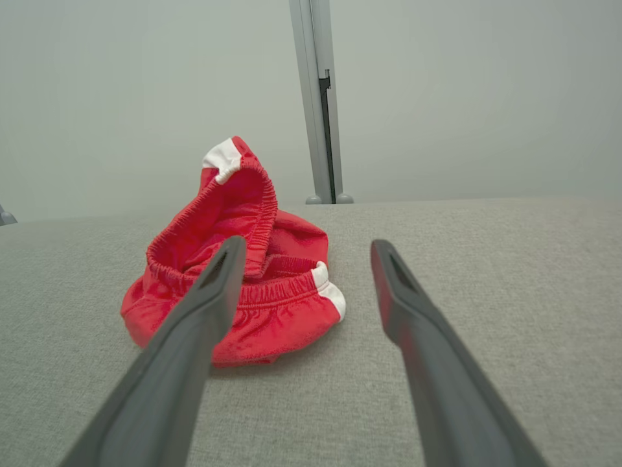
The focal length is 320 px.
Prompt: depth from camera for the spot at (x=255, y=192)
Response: About 22.8 cm

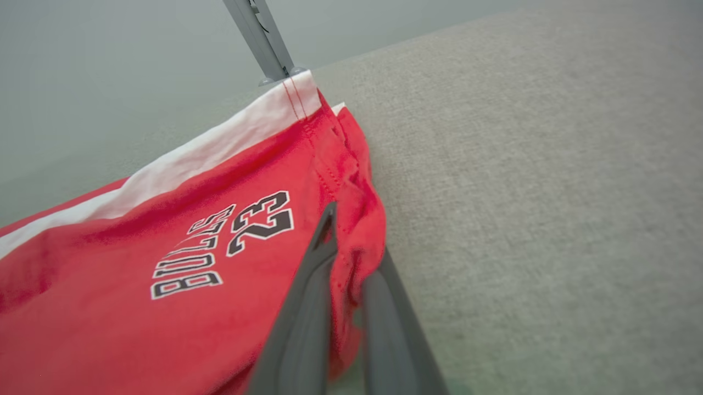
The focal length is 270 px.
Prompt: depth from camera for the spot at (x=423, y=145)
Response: About 14.7 cm

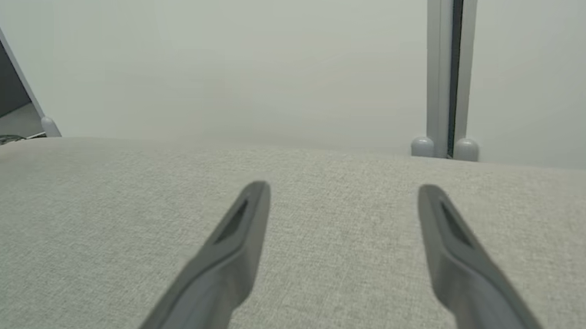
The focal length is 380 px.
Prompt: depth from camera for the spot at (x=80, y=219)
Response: About 32.1 cm

